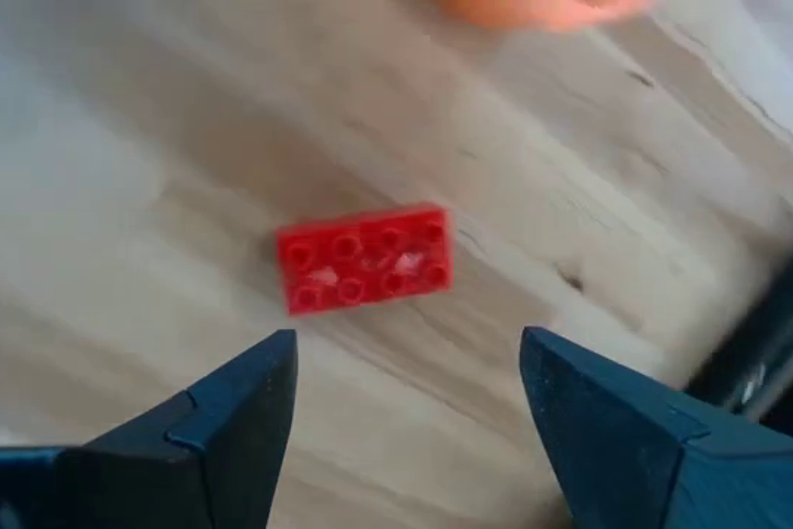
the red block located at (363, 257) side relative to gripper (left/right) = left
